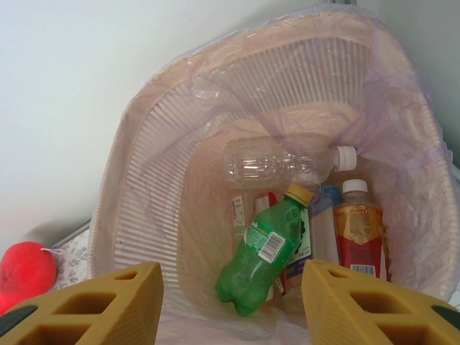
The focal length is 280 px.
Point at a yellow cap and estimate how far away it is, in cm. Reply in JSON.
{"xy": [299, 194], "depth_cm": 33.3}
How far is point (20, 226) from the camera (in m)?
0.655
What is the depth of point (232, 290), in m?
0.315
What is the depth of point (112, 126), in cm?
53.8
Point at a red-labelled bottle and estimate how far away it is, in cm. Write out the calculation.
Location: (359, 238)
Edges: (335, 228), (383, 228)
Span in pixels = 383 - 335 = 48 px
True span: about 5.3 cm
Depth = focal length * true span / span in pixels = 280 * 5.3 / 48 = 30.9 cm
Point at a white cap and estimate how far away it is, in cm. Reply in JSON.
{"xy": [346, 158], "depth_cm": 34.4}
